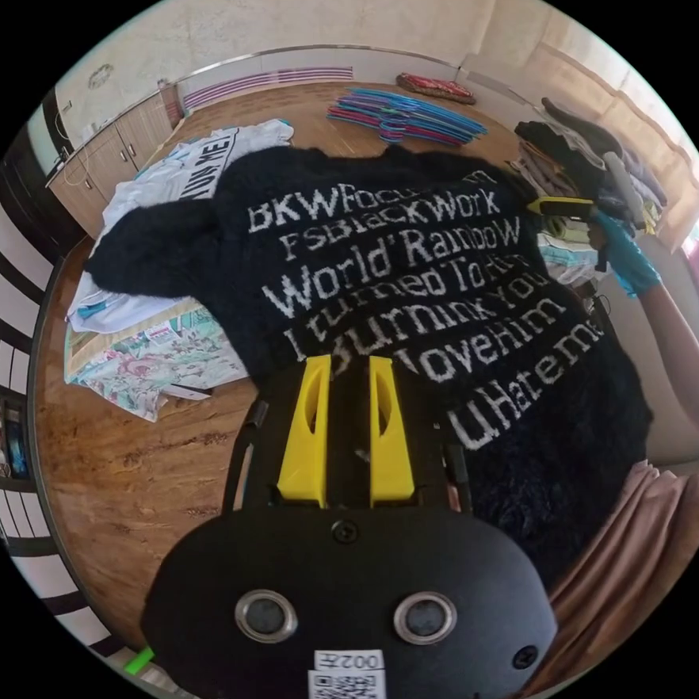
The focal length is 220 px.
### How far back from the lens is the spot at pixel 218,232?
26.4 cm.

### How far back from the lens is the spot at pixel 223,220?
26.1 cm.

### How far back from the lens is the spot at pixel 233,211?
26.2 cm.

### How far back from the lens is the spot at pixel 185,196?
36.1 cm.

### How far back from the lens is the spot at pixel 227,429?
76.4 cm.

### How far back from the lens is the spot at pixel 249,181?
28.7 cm.

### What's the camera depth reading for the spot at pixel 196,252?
25.9 cm.

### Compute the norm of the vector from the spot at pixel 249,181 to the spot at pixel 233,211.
8.3 cm.

